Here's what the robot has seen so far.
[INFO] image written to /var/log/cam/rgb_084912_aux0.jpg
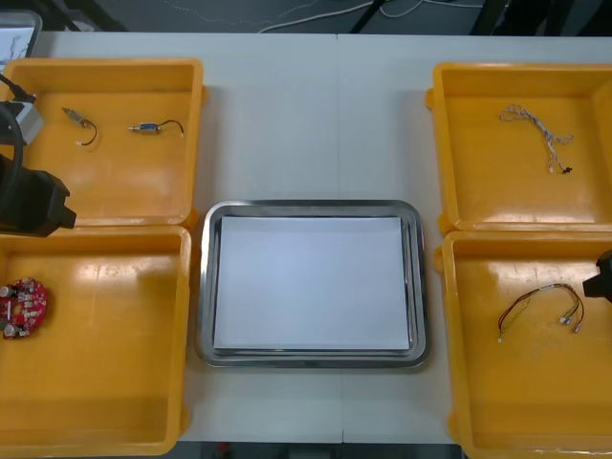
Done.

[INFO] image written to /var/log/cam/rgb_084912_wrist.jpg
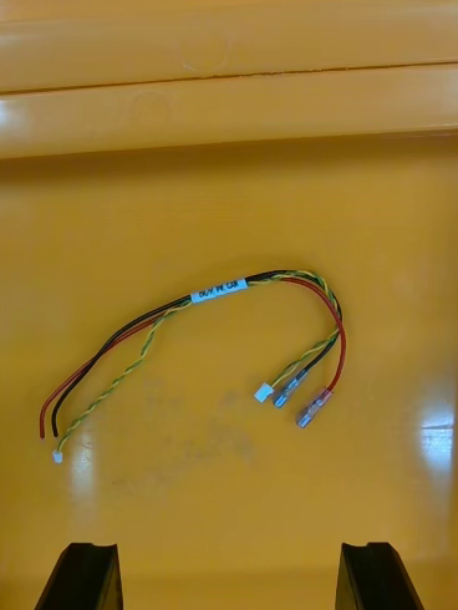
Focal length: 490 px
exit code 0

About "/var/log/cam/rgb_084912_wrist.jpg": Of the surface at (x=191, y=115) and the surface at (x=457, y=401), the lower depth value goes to the surface at (x=191, y=115).
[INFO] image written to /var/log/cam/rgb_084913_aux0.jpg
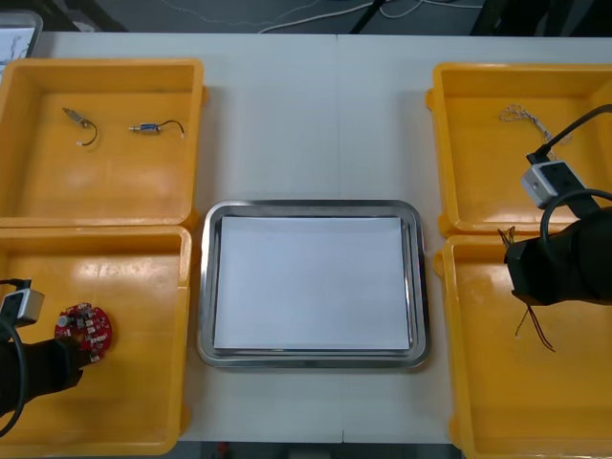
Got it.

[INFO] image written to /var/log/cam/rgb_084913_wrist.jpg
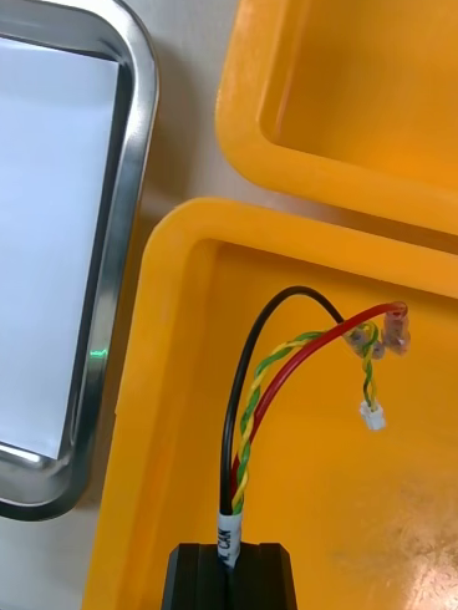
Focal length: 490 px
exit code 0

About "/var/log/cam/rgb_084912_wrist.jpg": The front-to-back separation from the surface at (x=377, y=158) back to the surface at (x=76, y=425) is 43 mm.
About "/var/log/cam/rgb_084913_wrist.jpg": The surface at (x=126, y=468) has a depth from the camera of 203 mm.
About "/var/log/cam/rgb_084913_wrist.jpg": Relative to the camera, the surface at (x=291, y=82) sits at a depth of 226 mm.
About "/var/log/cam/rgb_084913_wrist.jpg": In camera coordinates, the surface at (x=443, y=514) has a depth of 260 mm.
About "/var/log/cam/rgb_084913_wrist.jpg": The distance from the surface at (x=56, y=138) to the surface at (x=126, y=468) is 160 mm.
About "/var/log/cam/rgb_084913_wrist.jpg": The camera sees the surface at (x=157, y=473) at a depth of 267 mm.
